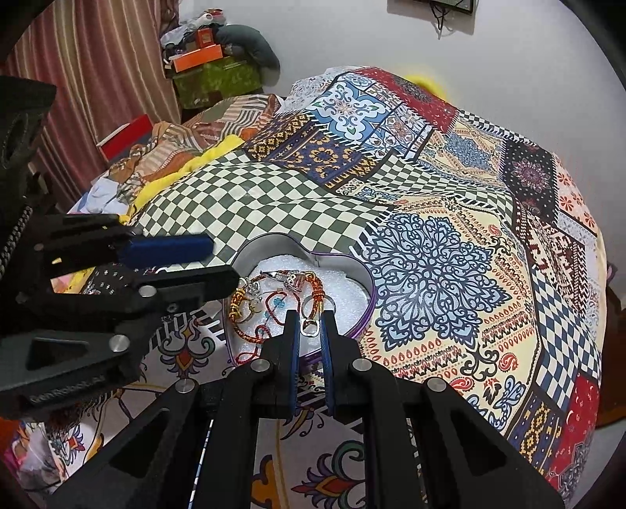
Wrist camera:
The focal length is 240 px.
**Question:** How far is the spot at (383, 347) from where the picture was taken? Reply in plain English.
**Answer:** The camera sees the spot at (383, 347) at a depth of 14.4 cm.

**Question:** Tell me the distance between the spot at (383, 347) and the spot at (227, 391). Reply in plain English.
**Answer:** The direct distance between the spot at (383, 347) and the spot at (227, 391) works out to 11.1 cm.

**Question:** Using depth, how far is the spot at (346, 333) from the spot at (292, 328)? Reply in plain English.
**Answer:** A string stretched from the spot at (346, 333) to the spot at (292, 328) would measure 4.0 cm.

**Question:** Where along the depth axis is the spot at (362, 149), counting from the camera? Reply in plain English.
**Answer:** Relative to the camera, the spot at (362, 149) sits at a depth of 34.0 cm.

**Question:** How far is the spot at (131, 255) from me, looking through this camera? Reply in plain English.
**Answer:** The distance between the camera and the spot at (131, 255) comes out to 10.4 cm.

